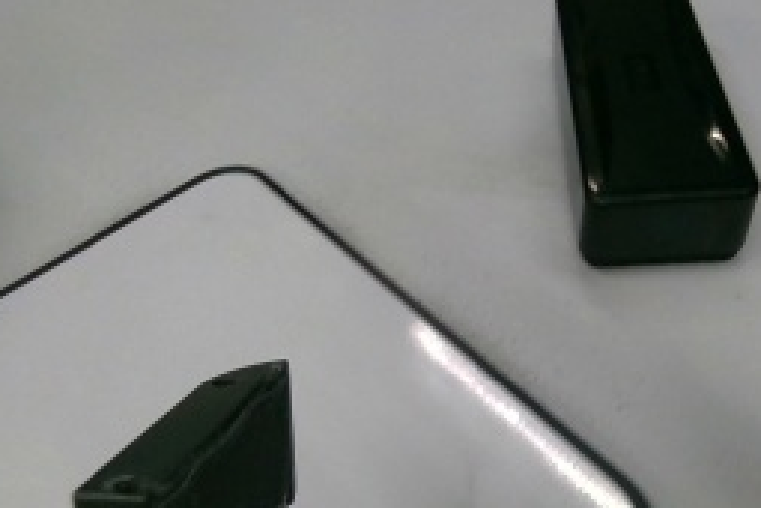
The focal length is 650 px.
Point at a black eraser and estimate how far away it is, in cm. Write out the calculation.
Pixel: (664, 156)
Edges: (575, 130), (729, 115)
Span in the image = sqrt((729 - 575)^2 + (130 - 115)^2) = 155 px
Actual span ≈ 4.7 cm
Depth = focal length * actual span / span in the image = 650 * 4.7 / 155 = 19.7 cm
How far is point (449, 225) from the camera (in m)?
0.218
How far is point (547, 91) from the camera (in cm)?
25.8
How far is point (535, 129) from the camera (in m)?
0.244
